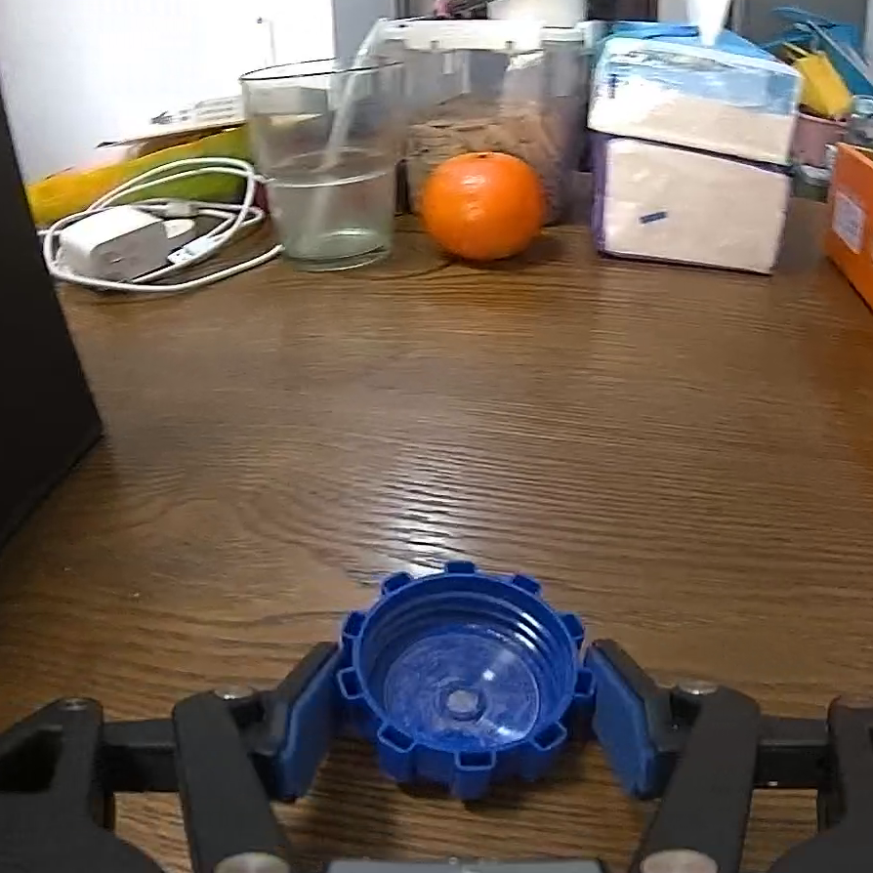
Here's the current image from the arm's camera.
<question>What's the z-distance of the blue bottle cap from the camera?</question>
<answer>0.151 meters</answer>
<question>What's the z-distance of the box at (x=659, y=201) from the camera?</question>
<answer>0.350 meters</answer>
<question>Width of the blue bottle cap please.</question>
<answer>0.047 meters</answer>
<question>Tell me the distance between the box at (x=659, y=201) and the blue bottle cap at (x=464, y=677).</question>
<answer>0.290 meters</answer>
